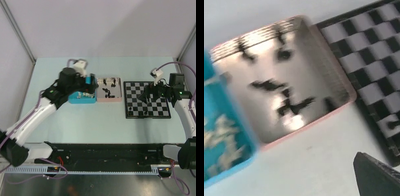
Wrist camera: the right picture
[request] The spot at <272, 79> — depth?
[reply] 44.2 centimeters
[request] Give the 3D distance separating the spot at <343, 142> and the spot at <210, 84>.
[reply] 23.9 centimeters
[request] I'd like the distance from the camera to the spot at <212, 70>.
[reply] 39.8 centimeters
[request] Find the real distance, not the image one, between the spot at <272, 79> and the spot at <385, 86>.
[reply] 19.9 centimeters
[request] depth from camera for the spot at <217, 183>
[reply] 36.4 centimeters
